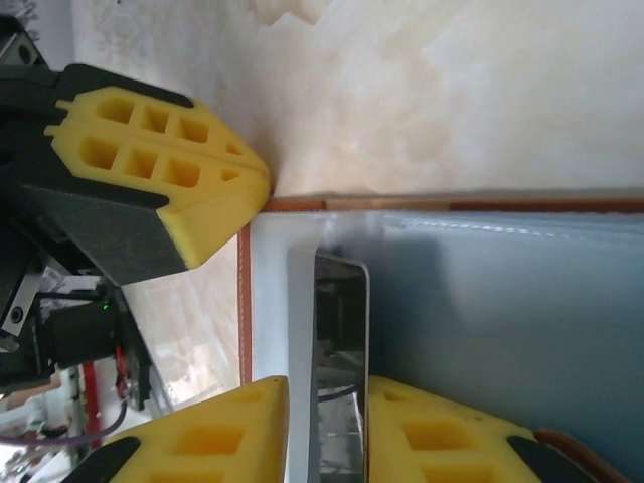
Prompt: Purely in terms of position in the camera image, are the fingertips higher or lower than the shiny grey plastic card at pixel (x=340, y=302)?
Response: The fingertips are lower in the camera image.

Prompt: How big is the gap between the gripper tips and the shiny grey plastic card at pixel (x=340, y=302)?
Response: It's 0.022 m.

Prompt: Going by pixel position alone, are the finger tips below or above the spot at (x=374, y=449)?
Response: The finger tips appear above the spot at (x=374, y=449) in the image.

